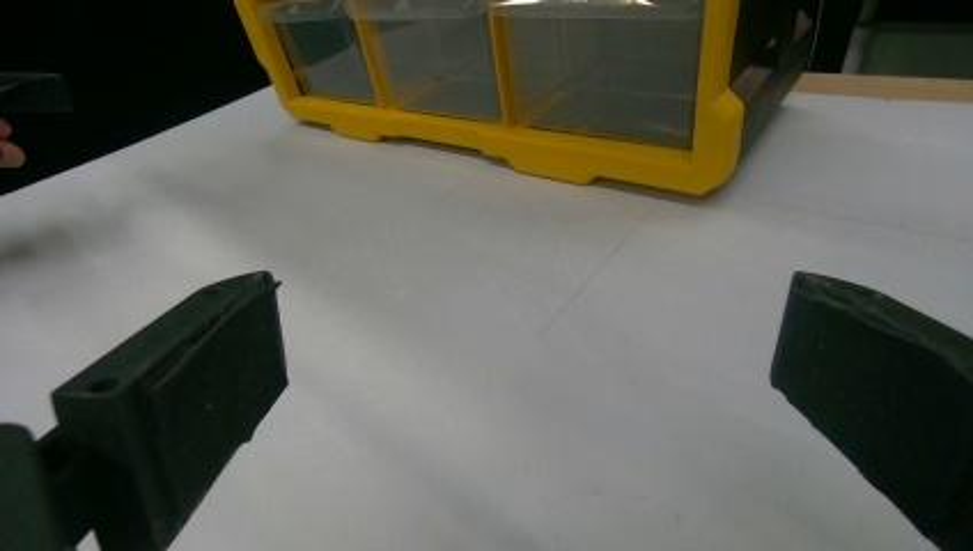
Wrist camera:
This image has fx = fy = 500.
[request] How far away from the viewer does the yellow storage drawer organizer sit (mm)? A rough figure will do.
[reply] 243 millimetres
